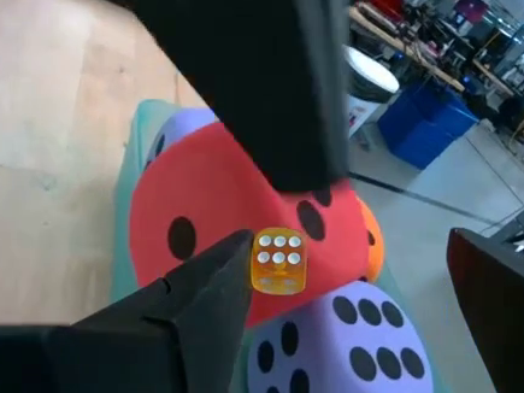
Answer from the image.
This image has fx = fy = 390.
Reading the photo row by row from the bottom, which of the orange die @ x=280, y=256 or the purple die @ x=341, y=345 would you reach first? the purple die
Pulled directly away from the camera, would the purple die @ x=341, y=345 lead the way ahead of the orange die @ x=280, y=256? yes
Suppose the orange die @ x=280, y=256 were placed in the purple die @ x=341, y=345's spot. Would it appear smaller in the camera image than it does now? yes
If I flick the purple die @ x=341, y=345 sideways toward whichever left-or-right border of the image is closest, does it go right or left? right
